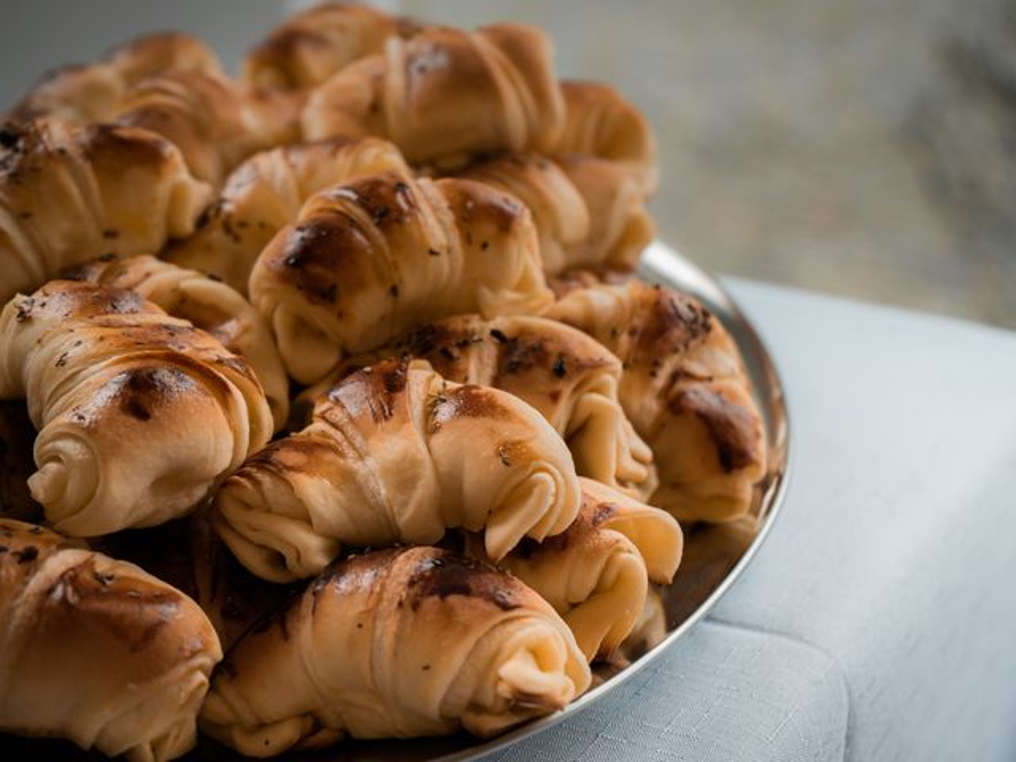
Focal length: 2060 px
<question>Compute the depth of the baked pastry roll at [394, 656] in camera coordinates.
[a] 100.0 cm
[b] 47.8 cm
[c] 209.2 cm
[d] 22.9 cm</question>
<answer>[b] 47.8 cm</answer>
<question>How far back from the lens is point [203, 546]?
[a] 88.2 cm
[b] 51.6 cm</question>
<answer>[b] 51.6 cm</answer>
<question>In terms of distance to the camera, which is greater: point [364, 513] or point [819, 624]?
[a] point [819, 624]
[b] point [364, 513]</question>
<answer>[a] point [819, 624]</answer>
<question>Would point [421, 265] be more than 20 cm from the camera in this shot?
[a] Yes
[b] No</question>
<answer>[a] Yes</answer>
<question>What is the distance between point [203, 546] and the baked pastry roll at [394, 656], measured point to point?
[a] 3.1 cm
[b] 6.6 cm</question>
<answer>[b] 6.6 cm</answer>
